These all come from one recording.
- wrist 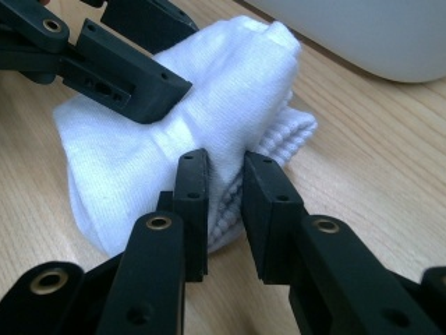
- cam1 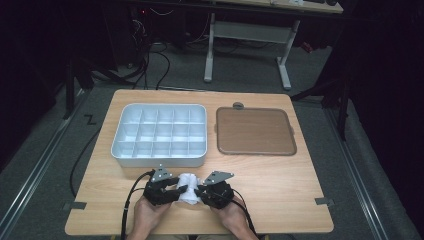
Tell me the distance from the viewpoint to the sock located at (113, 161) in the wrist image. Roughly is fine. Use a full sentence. In camera coordinates, the sock located at (113, 161) in the wrist image has a depth of 10 cm.
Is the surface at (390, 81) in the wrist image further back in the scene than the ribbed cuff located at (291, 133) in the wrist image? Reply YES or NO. YES
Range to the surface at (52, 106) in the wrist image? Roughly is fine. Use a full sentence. Measured from the camera, the surface at (52, 106) in the wrist image is 15 cm away.
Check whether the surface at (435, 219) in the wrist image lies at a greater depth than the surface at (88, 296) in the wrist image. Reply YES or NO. YES
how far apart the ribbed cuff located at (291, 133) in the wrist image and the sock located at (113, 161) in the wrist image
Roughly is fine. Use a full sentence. Measured in 3D, the distance from the ribbed cuff located at (291, 133) in the wrist image to the sock located at (113, 161) in the wrist image is 7 cm.
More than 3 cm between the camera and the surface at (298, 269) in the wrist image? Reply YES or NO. YES
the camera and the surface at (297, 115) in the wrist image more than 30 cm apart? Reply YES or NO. NO
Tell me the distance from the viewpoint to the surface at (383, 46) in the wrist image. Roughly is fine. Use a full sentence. The surface at (383, 46) in the wrist image has a depth from the camera of 13 cm.
